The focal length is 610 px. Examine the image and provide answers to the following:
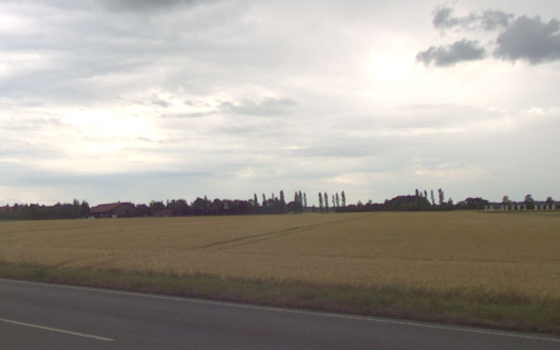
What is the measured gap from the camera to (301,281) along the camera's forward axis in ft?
50.8

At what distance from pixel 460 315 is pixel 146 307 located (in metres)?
5.22

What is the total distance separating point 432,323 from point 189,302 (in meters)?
4.43

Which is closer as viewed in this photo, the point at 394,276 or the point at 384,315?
the point at 384,315

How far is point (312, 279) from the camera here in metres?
15.4

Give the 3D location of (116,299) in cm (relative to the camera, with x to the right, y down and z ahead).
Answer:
(-333, 245, 1208)

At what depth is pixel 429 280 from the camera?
14502mm

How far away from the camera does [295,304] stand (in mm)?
11053

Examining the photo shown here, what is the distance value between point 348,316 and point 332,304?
808 millimetres

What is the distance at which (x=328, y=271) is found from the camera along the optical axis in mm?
17327

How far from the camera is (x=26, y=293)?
13049 mm

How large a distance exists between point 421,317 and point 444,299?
3.88ft

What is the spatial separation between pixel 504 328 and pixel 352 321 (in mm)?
2060

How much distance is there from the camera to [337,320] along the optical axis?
9551mm

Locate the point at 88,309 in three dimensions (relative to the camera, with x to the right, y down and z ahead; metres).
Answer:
(-3.39, 2.31, 10.43)

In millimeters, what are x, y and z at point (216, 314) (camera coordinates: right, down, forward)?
(-1076, 2278, 10210)

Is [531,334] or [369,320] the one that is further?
[369,320]

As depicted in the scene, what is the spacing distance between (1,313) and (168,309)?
287 cm

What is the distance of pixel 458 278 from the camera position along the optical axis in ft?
49.3

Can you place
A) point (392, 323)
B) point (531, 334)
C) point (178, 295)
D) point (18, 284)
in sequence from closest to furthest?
point (531, 334) < point (392, 323) < point (178, 295) < point (18, 284)

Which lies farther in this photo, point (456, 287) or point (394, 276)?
point (394, 276)

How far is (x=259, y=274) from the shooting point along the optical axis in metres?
17.0

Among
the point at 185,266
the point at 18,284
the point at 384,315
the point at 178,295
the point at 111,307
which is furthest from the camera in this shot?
the point at 185,266
